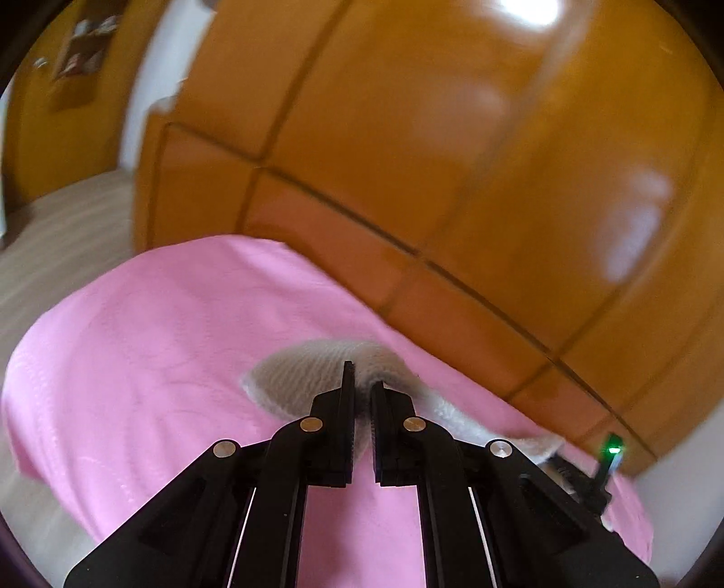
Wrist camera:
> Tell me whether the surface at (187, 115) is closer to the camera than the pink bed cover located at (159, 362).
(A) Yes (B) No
B
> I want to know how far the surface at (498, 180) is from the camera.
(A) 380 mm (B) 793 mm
A
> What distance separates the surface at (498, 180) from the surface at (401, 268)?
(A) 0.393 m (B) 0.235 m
B
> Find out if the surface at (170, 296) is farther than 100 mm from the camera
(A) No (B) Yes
B
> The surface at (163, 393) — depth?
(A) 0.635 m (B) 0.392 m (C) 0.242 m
C
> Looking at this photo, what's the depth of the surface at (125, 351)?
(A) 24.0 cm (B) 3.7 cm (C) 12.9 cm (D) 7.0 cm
A
